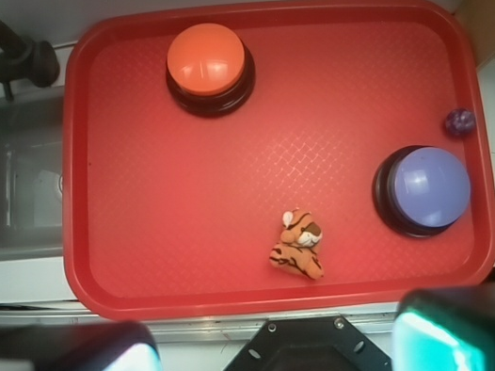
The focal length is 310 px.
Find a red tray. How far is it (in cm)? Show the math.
Position in the image: (99, 167)
Edges: (63, 171), (486, 142)
Size in pixels = √((486 - 63)² + (171 - 142)²) = 424 px
Physical size ≈ 40.3 cm
Depth = focal length · physical size / size in pixels = 310 · 40.3 / 424 = 29.5 cm
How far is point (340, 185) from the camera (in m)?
0.296
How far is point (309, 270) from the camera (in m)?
0.268
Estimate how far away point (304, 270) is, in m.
0.270
